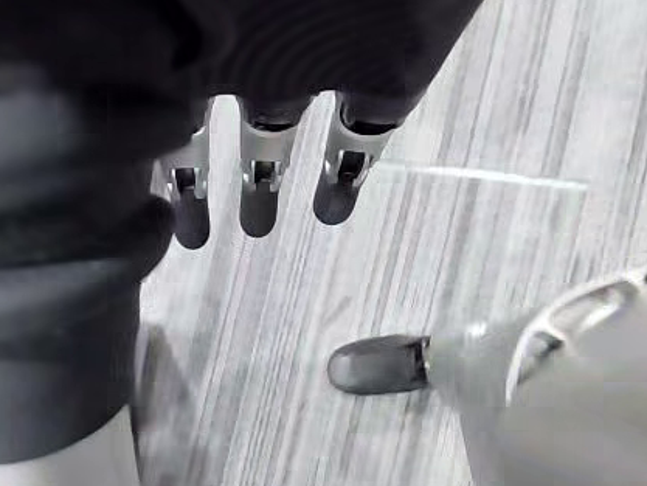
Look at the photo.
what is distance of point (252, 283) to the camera About 63 cm.
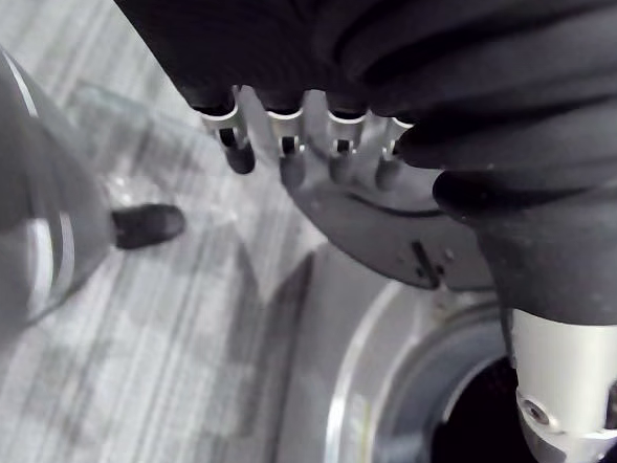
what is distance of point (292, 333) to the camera About 60 cm.
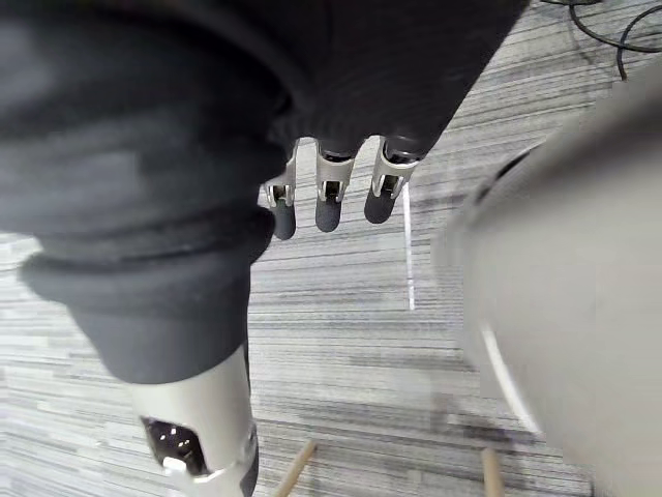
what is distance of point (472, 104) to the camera About 56 cm.
